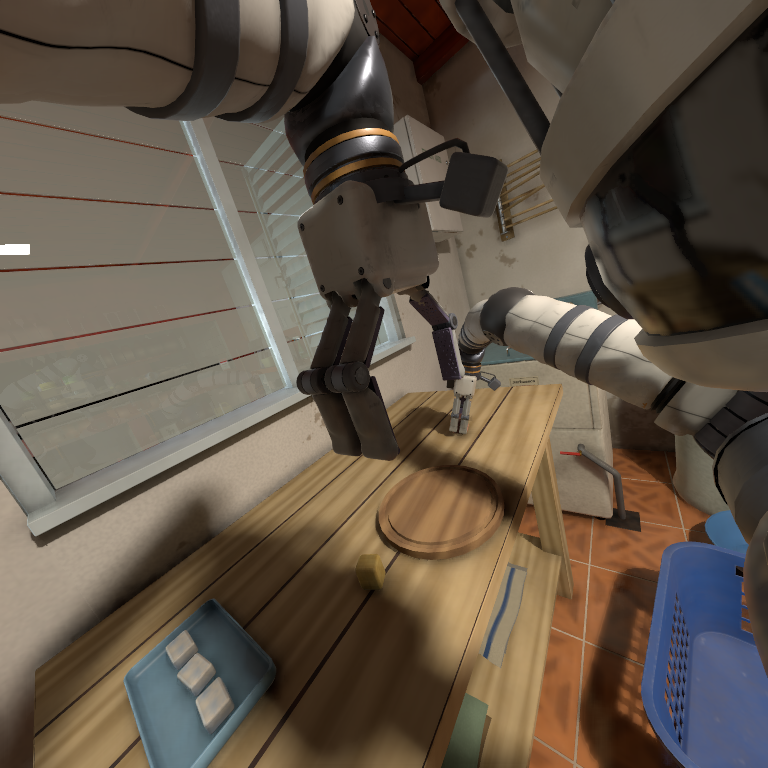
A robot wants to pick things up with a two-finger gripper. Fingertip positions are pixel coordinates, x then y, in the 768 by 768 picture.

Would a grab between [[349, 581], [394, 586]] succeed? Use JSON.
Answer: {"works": true}

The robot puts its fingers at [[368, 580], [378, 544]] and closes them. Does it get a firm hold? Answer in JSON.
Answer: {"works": false, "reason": "finger_hits_object"}

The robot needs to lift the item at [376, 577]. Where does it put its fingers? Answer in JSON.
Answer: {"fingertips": [[357, 596], [385, 560]]}

